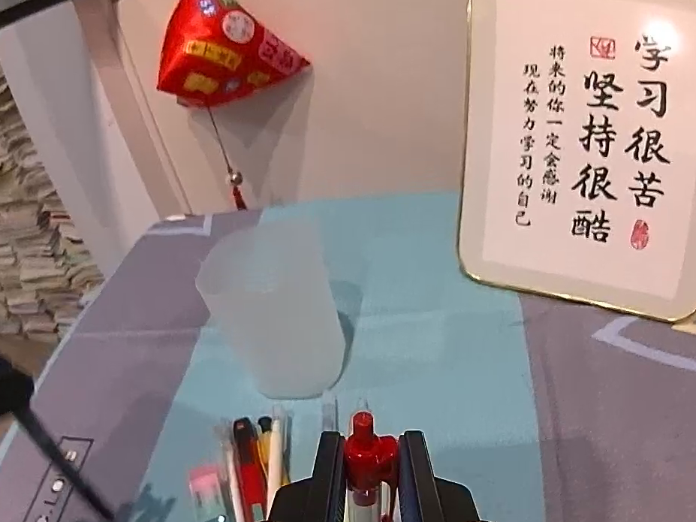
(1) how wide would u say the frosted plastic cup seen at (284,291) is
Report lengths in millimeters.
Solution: Approximately 72 mm
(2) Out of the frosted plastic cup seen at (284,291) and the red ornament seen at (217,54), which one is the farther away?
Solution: The red ornament
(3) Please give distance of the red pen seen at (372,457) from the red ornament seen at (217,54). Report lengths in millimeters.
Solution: Approximately 525 mm
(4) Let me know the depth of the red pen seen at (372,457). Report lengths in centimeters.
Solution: Approximately 11.3 cm
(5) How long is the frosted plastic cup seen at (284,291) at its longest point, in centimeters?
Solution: Approximately 11.3 cm
